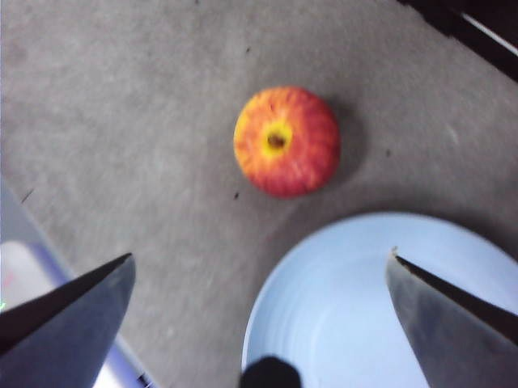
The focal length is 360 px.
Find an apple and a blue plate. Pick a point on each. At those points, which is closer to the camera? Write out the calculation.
Apple: pixel (286, 135), depth ≈ 21.7 cm
Blue plate: pixel (322, 315), depth ≈ 25.9 cm
Compare the depths: 21.7 < 25.9
Answer: apple
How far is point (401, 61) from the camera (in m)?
0.266
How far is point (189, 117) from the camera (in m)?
0.306
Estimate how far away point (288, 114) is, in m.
0.217
